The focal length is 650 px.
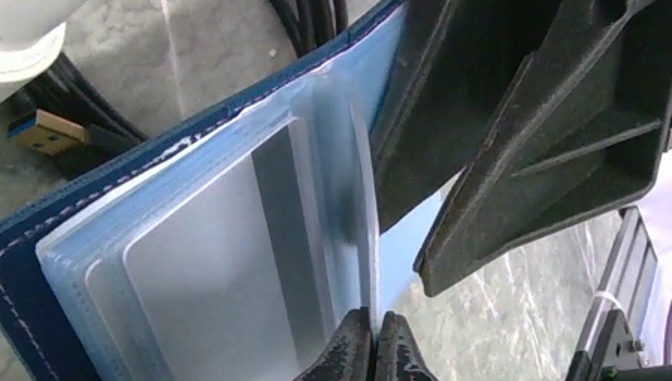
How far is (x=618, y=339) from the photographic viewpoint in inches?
18.64

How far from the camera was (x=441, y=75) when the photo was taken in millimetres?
175

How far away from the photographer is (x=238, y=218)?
0.135m

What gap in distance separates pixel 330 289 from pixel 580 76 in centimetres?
7.9

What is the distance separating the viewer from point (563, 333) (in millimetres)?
418

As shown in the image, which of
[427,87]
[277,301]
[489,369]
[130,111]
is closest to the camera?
[277,301]

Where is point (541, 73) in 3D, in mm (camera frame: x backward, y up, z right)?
(-152, 28, 49)

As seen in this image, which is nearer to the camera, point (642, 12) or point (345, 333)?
point (345, 333)

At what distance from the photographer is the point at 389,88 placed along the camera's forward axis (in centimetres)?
17.6

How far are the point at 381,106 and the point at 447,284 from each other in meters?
0.050

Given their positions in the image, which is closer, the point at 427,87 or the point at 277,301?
the point at 277,301

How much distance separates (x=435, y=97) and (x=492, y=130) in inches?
0.93

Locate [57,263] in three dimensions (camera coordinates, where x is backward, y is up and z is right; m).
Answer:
(-0.108, -0.012, -0.044)

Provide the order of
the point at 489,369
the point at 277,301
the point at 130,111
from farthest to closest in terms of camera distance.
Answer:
the point at 489,369, the point at 130,111, the point at 277,301

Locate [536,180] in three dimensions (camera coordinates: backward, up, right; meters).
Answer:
(-0.170, 0.003, 0.054)

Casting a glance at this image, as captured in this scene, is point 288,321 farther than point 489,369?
No

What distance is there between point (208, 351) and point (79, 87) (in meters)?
0.088

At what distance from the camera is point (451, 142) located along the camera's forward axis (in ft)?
0.608

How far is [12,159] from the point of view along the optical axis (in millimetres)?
174

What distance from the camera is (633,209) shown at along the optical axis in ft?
2.120

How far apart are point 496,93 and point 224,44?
106mm

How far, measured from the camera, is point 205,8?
243mm
